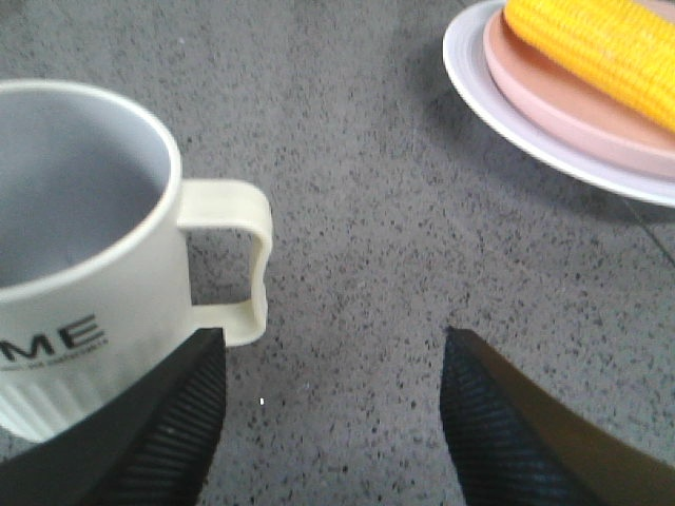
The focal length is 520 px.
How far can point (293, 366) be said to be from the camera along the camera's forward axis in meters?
0.21

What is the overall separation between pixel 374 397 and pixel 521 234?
126 millimetres

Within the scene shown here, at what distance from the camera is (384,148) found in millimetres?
310

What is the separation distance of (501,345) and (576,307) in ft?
0.16

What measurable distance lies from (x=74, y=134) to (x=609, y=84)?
0.28m

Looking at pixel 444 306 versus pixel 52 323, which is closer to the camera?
pixel 52 323

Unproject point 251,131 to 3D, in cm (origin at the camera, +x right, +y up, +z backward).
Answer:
(-4.8, 6.4, -30.5)

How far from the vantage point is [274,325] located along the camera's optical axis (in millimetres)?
225

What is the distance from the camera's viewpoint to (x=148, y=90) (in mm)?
319

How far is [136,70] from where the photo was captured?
1.085 ft

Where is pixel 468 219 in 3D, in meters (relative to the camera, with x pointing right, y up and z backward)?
(0.072, 0.011, -0.279)

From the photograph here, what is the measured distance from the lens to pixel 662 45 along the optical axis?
0.903 ft

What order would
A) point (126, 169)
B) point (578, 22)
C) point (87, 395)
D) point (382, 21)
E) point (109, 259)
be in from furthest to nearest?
1. point (382, 21)
2. point (578, 22)
3. point (126, 169)
4. point (87, 395)
5. point (109, 259)

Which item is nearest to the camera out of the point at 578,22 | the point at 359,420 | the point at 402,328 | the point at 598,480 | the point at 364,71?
the point at 598,480

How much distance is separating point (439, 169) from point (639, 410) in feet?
0.51

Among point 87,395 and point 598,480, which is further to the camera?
point 87,395

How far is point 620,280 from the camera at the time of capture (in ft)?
0.86

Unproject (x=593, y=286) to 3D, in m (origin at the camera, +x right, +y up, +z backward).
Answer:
(0.128, -0.023, -0.259)

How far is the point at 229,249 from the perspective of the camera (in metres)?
0.25

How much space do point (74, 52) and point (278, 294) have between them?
0.23 meters

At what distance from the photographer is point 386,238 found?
26.4 centimetres

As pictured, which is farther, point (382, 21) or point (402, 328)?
point (382, 21)

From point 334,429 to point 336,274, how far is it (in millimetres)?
73
